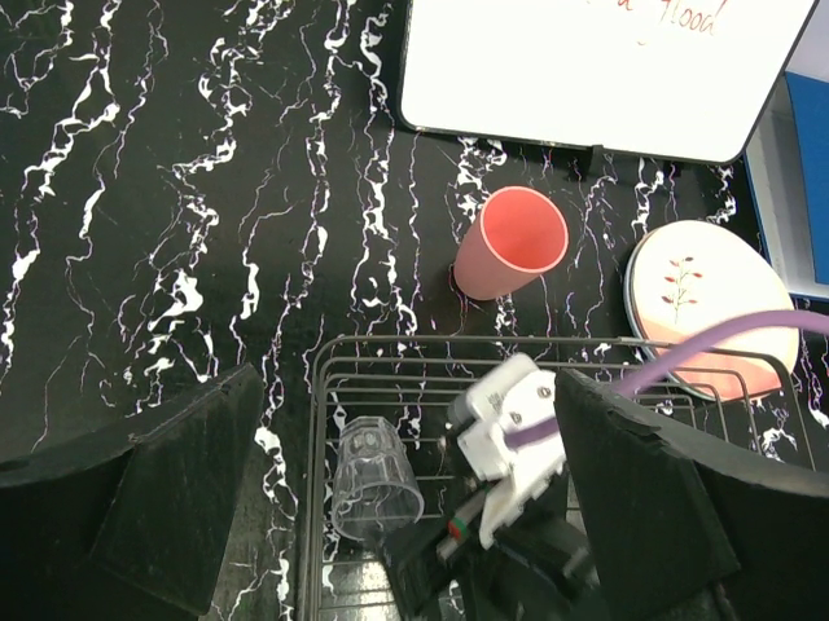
If the pink cup is your reference, is the rack near (404, 381) up or down in this image?
Answer:
down
What direction should the gripper shift laterally to get closer to the pink cup?
Answer:
right
Is 23 cm of forward travel enough to carry the fingertips beyond the point where they line up with the rack near (404, 381)?
Answer:
yes
